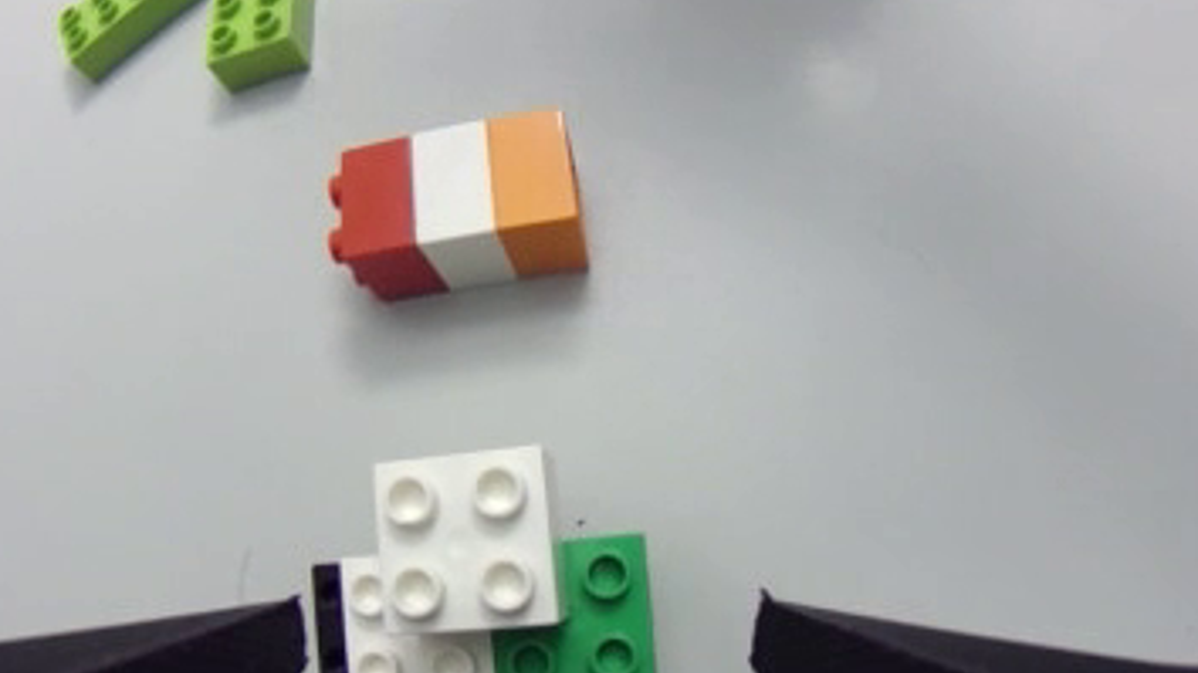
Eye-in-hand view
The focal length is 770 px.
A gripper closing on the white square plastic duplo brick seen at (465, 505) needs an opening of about 3.0 centimetres.
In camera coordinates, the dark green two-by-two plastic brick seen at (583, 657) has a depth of 14.3 centimetres.
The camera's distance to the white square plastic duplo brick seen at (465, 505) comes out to 13.4 centimetres.
